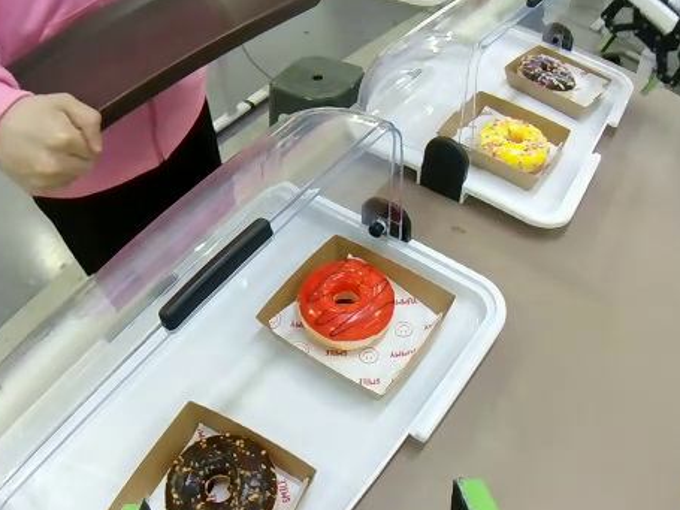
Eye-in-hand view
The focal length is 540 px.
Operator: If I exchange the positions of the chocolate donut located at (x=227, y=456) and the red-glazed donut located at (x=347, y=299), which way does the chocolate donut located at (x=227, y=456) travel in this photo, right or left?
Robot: right
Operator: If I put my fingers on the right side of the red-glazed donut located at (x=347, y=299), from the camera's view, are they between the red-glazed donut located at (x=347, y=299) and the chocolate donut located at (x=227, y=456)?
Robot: no
